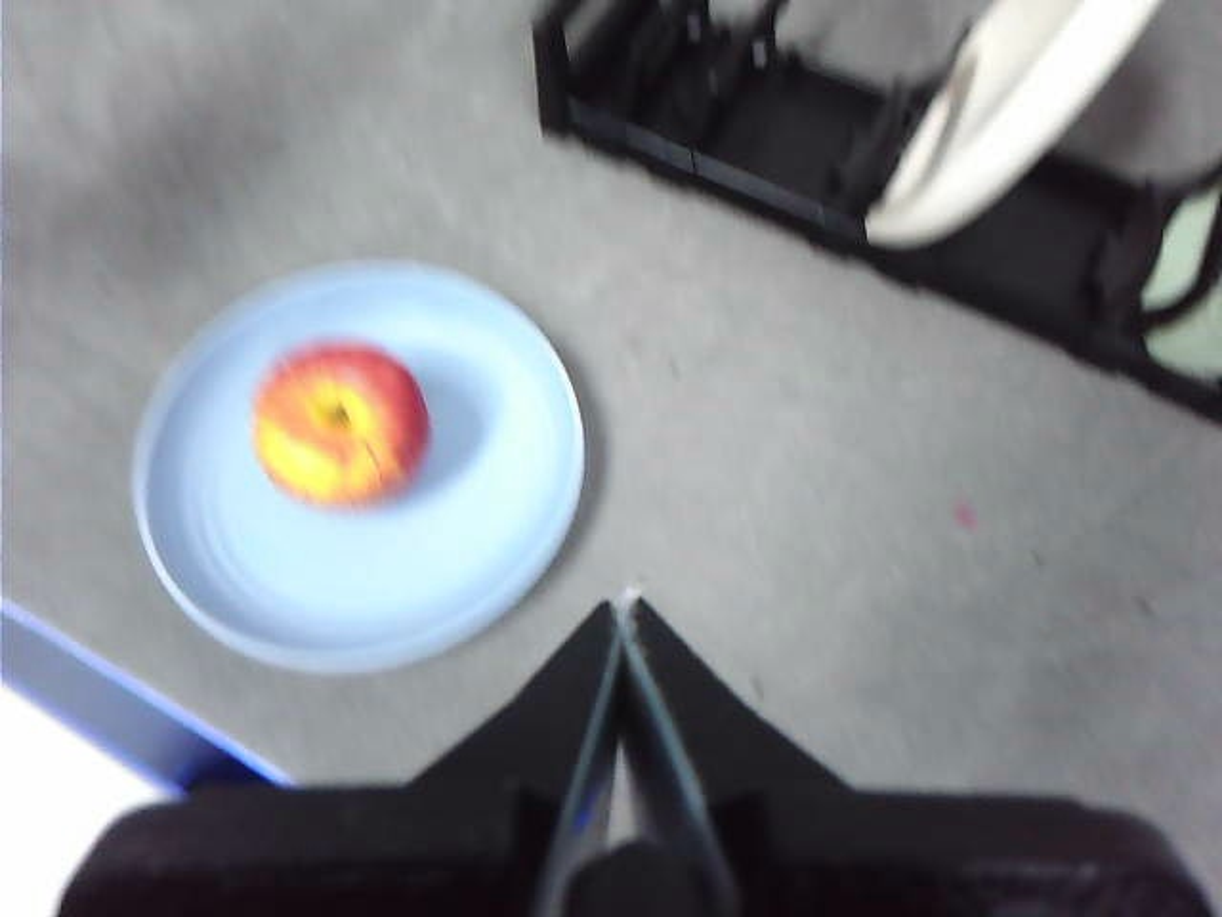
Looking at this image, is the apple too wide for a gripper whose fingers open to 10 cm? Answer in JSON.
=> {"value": false}
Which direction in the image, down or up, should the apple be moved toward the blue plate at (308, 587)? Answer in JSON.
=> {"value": "down"}
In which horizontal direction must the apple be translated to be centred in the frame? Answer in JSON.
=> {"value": "right"}
